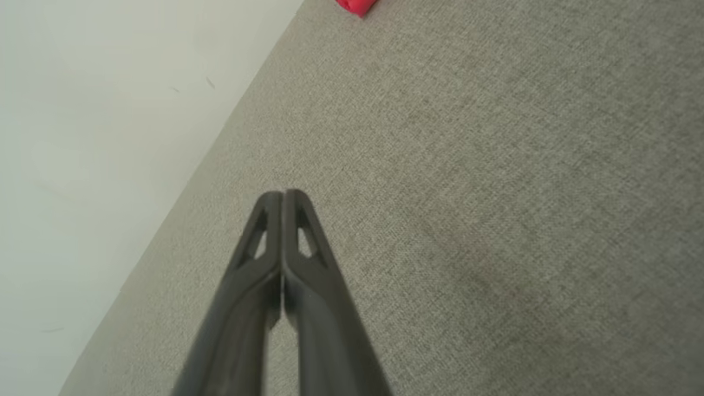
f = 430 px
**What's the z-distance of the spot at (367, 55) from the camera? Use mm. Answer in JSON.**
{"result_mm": 264}

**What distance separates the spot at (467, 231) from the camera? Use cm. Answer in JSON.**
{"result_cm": 16.5}

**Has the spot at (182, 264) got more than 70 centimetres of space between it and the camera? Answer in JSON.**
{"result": false}

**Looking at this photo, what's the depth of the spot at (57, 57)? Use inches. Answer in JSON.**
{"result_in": 18.0}

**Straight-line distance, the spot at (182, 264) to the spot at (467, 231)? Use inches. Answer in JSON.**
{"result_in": 10.0}

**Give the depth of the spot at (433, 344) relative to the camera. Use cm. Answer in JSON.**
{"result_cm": 16.1}

